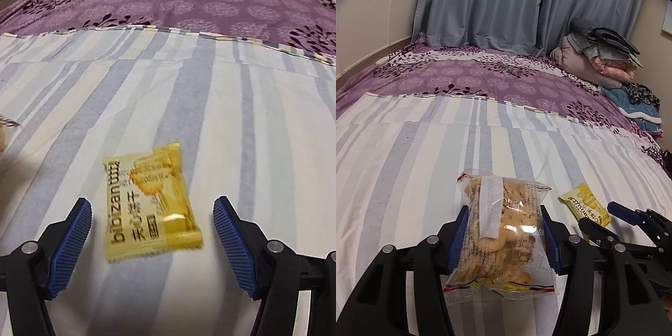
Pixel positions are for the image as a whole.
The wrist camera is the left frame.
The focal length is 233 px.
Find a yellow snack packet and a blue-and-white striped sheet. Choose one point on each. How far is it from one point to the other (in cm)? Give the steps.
Yellow snack packet: at (153, 205), depth ≈ 12.4 cm
Blue-and-white striped sheet: at (266, 137), depth ≈ 16.6 cm
Gap across the image ≈ 9.6 cm
Depth gap = 16.6 − 12.4 = 4.2 cm
Total distance = √(gap across the image² + depth gap²) = √(9.6² + 4.2²) = 10.5 cm
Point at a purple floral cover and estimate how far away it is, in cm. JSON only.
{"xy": [191, 2], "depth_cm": 54.4}
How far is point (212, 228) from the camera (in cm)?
12.5
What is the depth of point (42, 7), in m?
0.701
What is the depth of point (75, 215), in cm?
10.0
